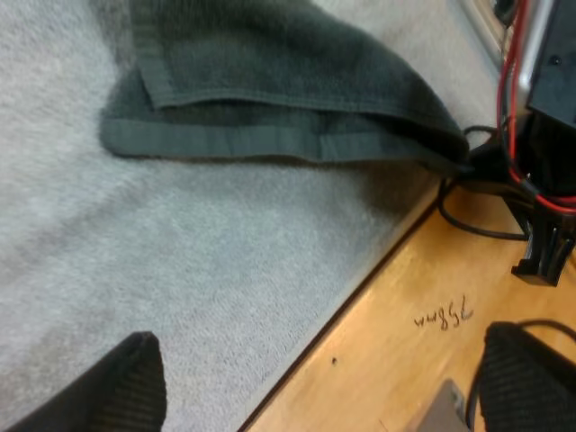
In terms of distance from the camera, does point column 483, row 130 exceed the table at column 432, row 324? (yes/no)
Yes.
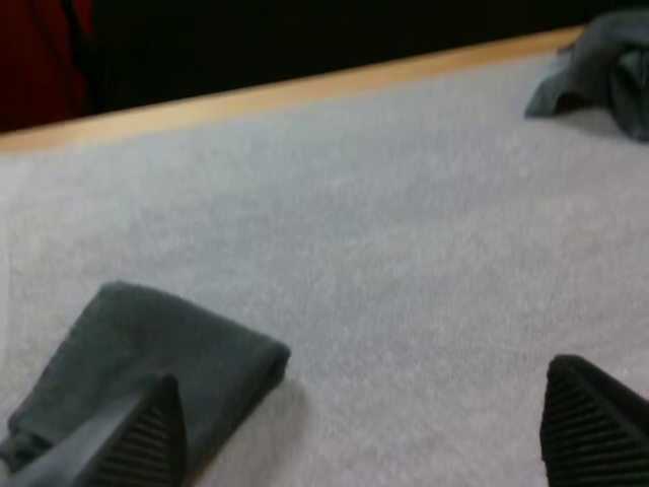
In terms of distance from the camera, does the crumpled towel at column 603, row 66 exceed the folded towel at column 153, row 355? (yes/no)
Yes.
